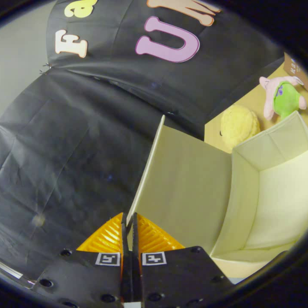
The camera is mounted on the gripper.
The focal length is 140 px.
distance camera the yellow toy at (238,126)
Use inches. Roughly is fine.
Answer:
approx. 16 in
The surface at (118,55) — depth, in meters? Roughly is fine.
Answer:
approx. 0.63 m
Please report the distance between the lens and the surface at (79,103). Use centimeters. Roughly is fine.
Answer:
approx. 70 cm
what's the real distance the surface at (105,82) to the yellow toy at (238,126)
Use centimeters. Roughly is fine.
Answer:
approx. 84 cm
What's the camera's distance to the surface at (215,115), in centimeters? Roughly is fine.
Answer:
approx. 81 cm
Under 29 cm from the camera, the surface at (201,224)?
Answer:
yes
